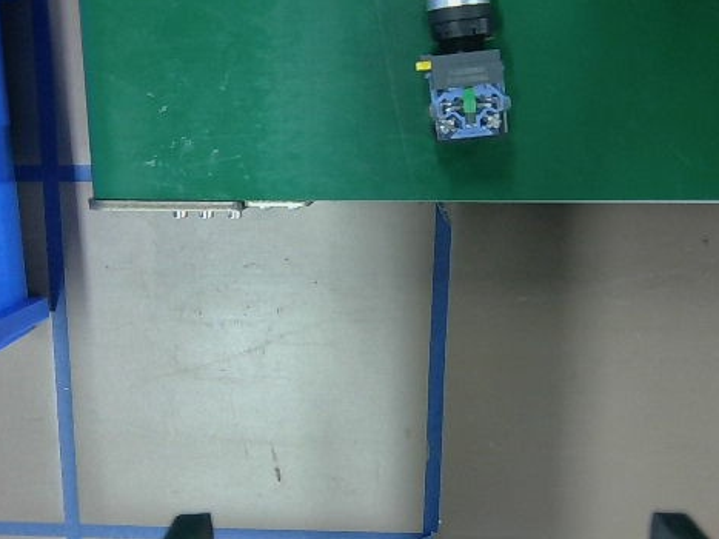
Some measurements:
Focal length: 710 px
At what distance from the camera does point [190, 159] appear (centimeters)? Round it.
Roughly 37 cm.
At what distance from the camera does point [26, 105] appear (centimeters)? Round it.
Roughly 43 cm.
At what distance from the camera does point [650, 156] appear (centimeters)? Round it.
Roughly 36 cm.
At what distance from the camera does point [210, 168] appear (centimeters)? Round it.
Roughly 37 cm.
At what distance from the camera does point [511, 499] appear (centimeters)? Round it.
Roughly 47 cm.
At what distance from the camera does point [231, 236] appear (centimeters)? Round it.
Roughly 44 cm.
